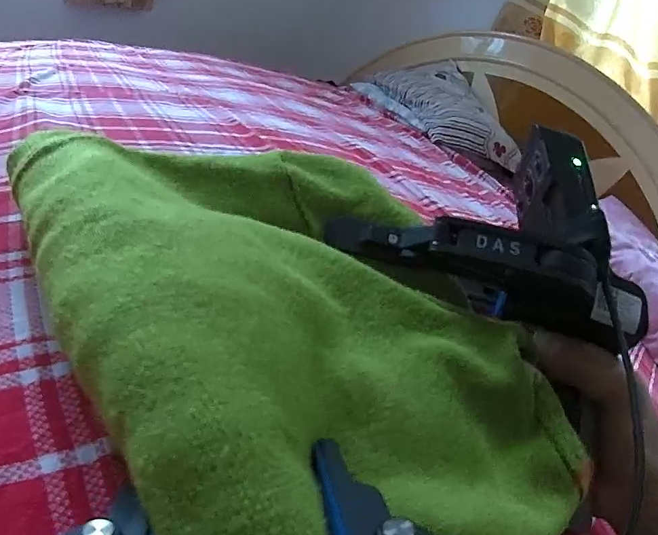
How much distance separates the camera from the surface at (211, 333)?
10.6 centimeters
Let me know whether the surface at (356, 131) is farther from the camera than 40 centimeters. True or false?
true
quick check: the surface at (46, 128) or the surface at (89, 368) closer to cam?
the surface at (89, 368)
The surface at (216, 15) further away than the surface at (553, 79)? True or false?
true
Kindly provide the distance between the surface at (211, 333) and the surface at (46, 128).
34.7 centimeters
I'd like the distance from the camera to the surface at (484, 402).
16.3 centimeters
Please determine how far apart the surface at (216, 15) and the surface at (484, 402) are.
209.4 centimeters
